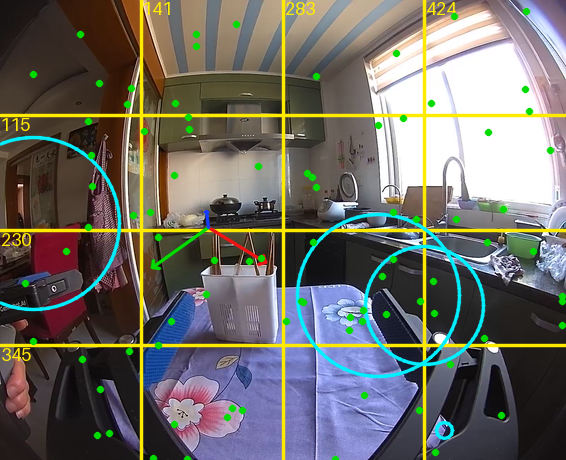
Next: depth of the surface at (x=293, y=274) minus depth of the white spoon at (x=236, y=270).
Something like 168.2 centimetres.

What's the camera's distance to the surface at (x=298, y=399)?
The surface at (x=298, y=399) sits about 26.0 centimetres away.

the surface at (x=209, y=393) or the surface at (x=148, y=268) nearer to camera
The surface at (x=209, y=393), I think.

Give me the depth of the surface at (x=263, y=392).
Close to 27.7 centimetres.

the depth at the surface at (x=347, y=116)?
It's 187.8 centimetres away.

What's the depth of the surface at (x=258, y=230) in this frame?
I'd estimate 194.4 centimetres.

